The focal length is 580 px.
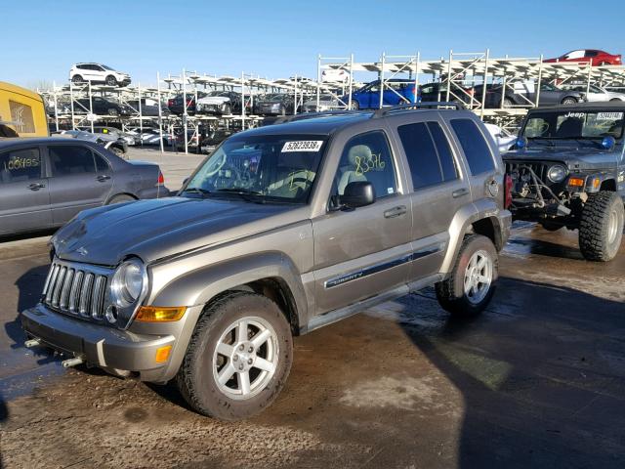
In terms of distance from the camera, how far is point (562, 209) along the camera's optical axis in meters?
7.20

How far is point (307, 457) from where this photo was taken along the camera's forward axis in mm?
3121

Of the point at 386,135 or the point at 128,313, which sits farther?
the point at 386,135

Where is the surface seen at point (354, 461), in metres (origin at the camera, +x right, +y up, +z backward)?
(0.23, -1.21, -3.07)

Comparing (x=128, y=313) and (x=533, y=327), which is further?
(x=533, y=327)

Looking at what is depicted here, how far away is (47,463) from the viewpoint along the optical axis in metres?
3.08

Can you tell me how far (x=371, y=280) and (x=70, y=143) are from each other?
19.9 feet

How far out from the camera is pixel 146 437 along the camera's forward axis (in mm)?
3348

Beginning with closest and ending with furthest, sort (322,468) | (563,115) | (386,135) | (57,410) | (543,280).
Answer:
(322,468), (57,410), (386,135), (543,280), (563,115)

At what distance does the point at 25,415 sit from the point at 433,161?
11.6 ft

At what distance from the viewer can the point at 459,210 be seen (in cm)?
501

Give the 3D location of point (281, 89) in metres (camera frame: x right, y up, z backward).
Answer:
(-2.11, 9.92, -39.53)

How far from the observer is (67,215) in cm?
828

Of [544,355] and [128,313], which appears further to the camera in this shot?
[544,355]

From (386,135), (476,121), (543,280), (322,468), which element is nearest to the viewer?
(322,468)

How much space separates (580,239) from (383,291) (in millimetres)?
4215

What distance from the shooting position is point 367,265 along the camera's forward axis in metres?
4.18

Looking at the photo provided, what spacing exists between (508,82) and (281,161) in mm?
22064

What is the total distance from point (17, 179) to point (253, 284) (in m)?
5.63

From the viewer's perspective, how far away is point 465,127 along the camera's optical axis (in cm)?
538

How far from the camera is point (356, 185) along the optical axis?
3.83 meters

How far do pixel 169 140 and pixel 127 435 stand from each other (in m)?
36.6

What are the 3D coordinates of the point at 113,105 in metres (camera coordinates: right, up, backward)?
(-12.54, 8.16, -36.44)
